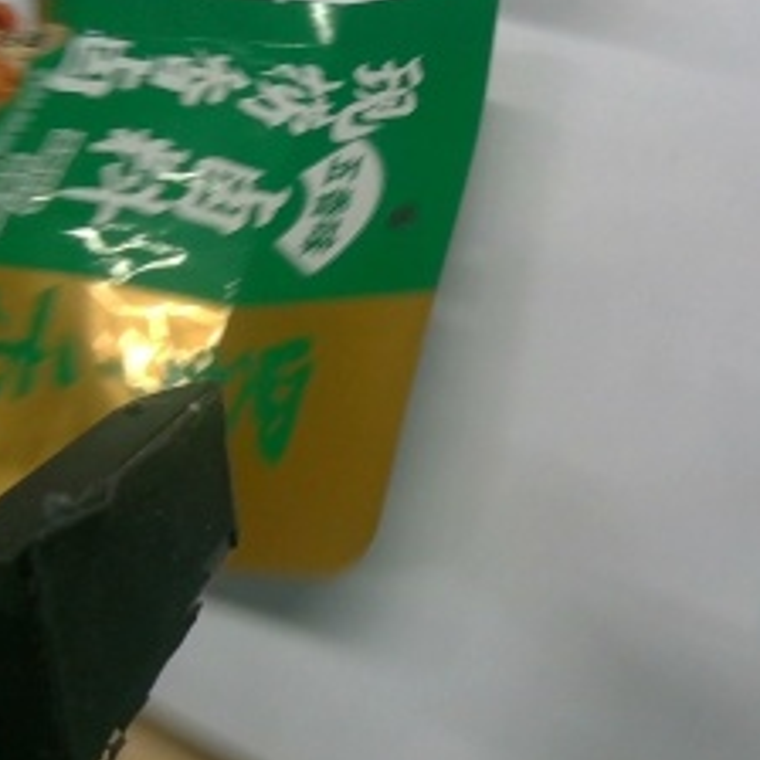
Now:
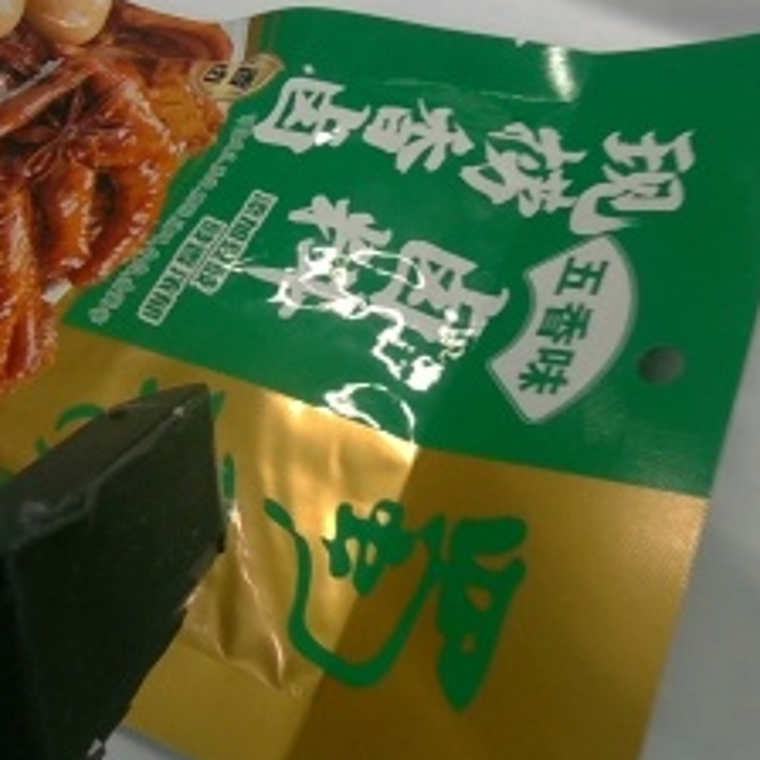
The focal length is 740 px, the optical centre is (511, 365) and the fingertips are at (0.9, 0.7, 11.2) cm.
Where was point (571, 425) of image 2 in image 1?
[340, 269]
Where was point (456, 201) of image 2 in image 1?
[238, 126]
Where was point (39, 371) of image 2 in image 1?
out of view
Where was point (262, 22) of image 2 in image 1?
out of view
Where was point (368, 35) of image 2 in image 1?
[143, 0]
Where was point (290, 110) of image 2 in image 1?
[82, 63]
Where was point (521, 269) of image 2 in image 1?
[297, 172]
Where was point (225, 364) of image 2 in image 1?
[51, 268]
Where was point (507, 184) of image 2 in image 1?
[279, 111]
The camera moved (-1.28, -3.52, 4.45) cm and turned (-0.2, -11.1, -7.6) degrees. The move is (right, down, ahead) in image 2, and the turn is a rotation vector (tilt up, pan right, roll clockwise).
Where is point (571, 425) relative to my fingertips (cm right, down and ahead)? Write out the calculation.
In image 1: (340, 269)
Lens distortion: small
Without the rotation = (340, 269) rotated by (0.2, 11.1, 7.6) degrees = (500, 257)
Parallax in y = 257 - 425 = -168 px
Pixels from centre = 257 - 365 = -108 px
Depth = (focal length * move down - pixels from centre * move ahead) / parallax = (740 * (-3.52) - (-108) * 4.45) / (-168) = (-2604.8 - (-480.6)) / (-168) = -2124.2 / (-168) = 12.6 cm
Right of the camera = (x - centre x) * depth / focal length = (571 - 511) * 12.6 / 740 = 1.0 cm
Down from the camera = (y - centre y) * depth / focal length = (425 - 365) * 12.6 / 740 = 1.0 cm
From the fingertips = (right, down, depth) - fingertips = (1.0, 1.0, 12.6) - (0.9, 0.7, 11.2) = (0.1, 0.3, 1.4) cm
Between the fingers? maybe
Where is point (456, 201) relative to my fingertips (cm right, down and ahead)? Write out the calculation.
In image 1: (238, 126)
Lens distortion: small
Without the rotation = (238, 126) rotated by (0.2, 11.1, 7.6) degrees = (423, 111)
Parallax in y = 111 - 201 = -90 px
Pixels from centre = 111 - 365 = -254 px
Depth = (focal length * move down - pixels from centre * move ahead) / parallax = (740 * (-3.52) - (-254) * 4.45) / (-90) = (-2604.8 - (-1130.3)) / (-90) = -1474.5 / (-90) = 16.4 cm
Right of the camera = (x - centre x) * depth / focal length = (456 - 511) * 16.4 / 740 = -1.2 cm
Down from the camera = (y - centre y) * depth / focal length = (201 - 365) * 16.4 / 740 = -3.6 cm
From the fingertips = (right, down, depth) - fingertips = (-1.2, -3.6, 16.4) - (0.9, 0.7, 11.2) = (-2.1, -4.3, 5.2) cm
Between the fingers? no
